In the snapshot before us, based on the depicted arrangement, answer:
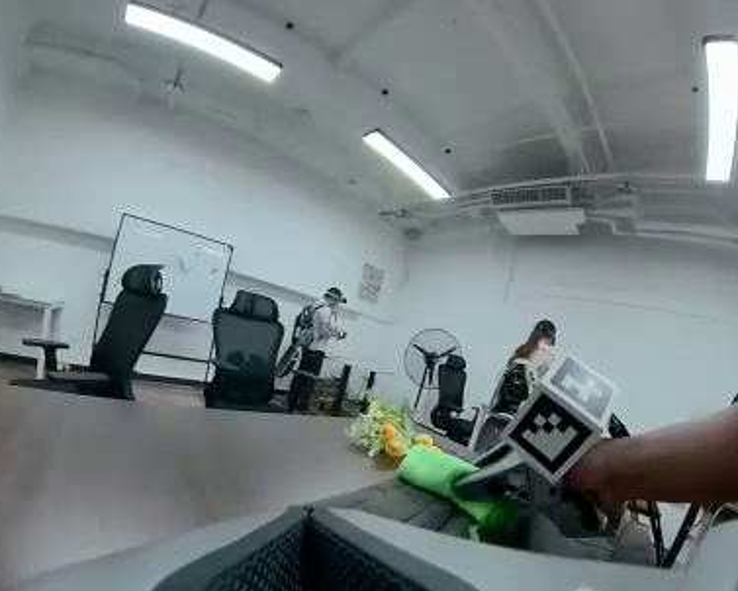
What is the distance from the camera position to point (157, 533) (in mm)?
167

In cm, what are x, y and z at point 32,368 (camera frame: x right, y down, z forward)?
(-316.4, 50.9, 164.1)

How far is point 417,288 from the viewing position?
16.174ft

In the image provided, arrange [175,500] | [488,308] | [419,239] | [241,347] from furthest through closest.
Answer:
[419,239] > [488,308] > [241,347] > [175,500]

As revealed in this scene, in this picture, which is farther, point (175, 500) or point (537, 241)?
point (537, 241)

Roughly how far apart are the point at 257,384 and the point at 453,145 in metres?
3.263

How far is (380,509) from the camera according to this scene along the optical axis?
0.856ft

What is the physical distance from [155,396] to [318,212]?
3003 mm

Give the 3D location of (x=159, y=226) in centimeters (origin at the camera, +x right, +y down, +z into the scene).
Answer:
(-200.6, -79.1, 250.9)

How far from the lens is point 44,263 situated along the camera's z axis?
6.035 feet

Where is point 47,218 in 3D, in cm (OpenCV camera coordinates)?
(-292.9, -96.4, 185.2)

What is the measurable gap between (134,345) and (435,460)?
1.325 meters

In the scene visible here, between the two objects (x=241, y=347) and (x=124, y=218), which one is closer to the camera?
(x=241, y=347)

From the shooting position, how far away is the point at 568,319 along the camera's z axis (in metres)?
3.303

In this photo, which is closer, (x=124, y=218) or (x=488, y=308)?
(x=124, y=218)

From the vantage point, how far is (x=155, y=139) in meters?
2.562

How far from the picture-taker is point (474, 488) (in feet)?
0.925

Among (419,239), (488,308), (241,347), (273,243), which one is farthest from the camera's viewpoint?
(419,239)

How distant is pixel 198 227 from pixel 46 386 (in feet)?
8.374

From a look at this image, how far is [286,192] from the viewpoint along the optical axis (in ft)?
11.971

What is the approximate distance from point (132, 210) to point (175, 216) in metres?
0.452

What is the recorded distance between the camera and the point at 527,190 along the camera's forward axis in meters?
3.176

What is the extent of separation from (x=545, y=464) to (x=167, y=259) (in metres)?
3.216
